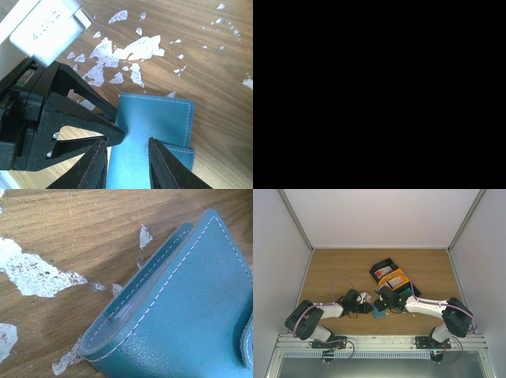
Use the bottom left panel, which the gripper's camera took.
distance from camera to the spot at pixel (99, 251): 4 inches
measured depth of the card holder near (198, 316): 4 inches
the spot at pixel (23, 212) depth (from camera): 3 inches
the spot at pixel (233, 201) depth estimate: 6 inches
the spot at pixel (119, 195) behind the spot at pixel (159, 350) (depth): 1 inch
